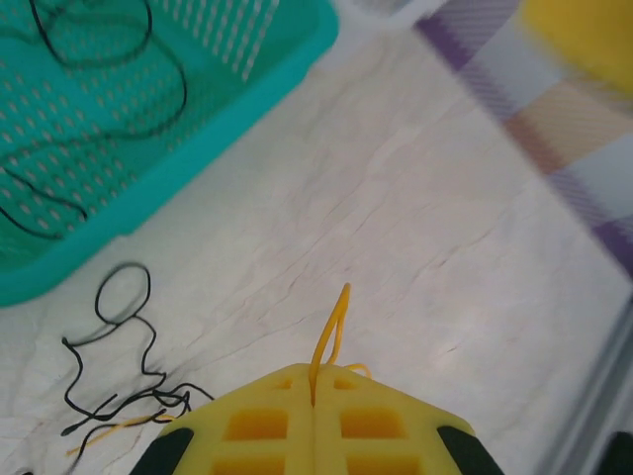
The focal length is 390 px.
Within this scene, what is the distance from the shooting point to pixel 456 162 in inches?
15.34

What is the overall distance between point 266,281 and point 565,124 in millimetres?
395

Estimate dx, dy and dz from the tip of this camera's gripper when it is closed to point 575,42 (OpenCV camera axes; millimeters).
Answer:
(102, -112, 57)

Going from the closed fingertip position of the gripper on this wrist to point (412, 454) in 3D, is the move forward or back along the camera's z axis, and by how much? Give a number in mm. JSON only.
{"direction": "back", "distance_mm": 35}

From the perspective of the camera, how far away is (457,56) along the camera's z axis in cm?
48.0

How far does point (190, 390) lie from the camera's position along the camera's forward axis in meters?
0.252

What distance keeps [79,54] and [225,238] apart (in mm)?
177

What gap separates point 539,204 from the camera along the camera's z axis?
1.349 feet

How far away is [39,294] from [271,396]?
0.127 m

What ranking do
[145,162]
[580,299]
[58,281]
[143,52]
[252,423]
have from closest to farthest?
[252,423]
[58,281]
[145,162]
[143,52]
[580,299]

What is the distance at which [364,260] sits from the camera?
32.2 centimetres

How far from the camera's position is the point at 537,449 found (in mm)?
321

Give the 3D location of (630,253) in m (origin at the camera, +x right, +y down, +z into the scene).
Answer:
(0.390, 0.018, 0.469)

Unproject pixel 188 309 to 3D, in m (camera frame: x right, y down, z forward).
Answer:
(-0.084, 0.048, 0.267)

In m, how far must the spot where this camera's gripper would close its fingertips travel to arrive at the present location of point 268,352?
0.190

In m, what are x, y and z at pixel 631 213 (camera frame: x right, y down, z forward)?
(0.373, -0.030, 0.447)

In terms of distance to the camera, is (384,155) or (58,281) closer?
(58,281)

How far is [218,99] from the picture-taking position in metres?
0.318

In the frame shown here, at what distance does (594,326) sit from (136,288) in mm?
424

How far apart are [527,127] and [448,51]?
5.28 inches

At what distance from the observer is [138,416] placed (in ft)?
0.782

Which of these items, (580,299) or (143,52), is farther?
(580,299)

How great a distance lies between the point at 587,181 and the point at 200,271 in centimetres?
45.8

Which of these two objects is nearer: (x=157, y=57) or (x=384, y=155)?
(x=157, y=57)

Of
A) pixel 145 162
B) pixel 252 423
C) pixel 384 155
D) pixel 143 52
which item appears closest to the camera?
pixel 252 423

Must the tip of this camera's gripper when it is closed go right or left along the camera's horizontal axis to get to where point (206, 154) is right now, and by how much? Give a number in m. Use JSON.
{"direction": "left", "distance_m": 0.052}

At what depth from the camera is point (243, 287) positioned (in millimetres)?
284
